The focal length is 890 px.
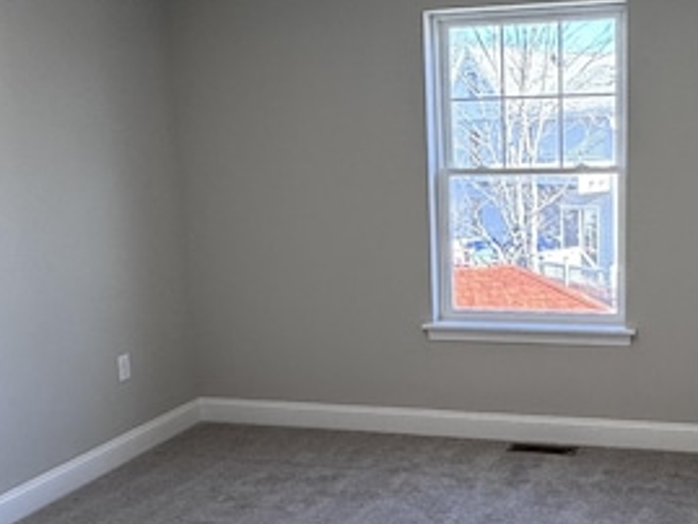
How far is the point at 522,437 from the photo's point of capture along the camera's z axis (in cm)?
416

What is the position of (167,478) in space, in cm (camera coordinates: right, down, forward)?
(-77, 95, 400)

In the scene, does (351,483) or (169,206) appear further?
(169,206)

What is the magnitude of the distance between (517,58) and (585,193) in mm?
689

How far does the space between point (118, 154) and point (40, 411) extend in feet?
3.93

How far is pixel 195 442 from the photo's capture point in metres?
4.48

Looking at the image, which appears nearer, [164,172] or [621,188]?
[621,188]

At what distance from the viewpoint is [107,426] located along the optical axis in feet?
13.8

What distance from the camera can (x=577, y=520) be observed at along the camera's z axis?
3.23m

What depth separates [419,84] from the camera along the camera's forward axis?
4.17 meters

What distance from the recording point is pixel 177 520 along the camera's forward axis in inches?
139

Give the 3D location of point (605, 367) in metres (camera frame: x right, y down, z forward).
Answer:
(1.19, 0.49, 3.98)

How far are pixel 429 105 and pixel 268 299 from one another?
50.2 inches

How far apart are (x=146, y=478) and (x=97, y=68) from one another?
180 cm

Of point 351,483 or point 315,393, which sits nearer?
point 351,483

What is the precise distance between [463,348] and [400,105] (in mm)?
1187

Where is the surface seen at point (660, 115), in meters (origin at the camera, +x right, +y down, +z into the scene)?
(1.35, -0.64, 3.74)

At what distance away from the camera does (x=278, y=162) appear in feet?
14.7

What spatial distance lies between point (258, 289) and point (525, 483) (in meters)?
1.73

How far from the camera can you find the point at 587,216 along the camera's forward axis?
13.1 feet

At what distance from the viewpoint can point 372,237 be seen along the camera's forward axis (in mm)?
4351
